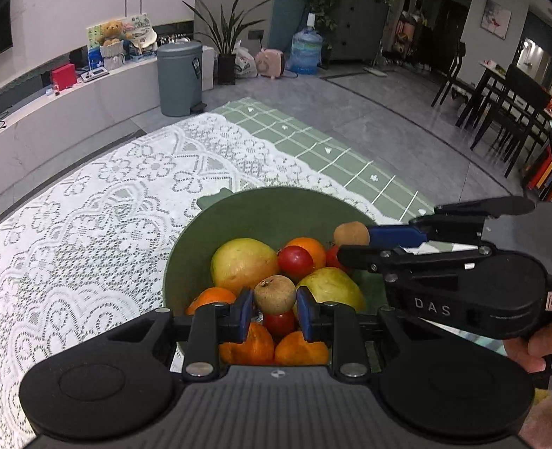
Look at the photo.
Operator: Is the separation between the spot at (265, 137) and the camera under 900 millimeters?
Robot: yep
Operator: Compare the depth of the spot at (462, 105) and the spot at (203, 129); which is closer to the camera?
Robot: spot at (203, 129)
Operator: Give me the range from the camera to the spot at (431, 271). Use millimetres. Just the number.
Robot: 118
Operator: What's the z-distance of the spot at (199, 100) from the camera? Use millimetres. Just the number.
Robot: 1317
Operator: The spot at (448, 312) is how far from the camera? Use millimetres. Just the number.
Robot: 93
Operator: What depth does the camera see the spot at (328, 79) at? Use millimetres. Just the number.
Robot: 2023
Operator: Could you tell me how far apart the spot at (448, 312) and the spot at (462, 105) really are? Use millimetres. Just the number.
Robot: 3364
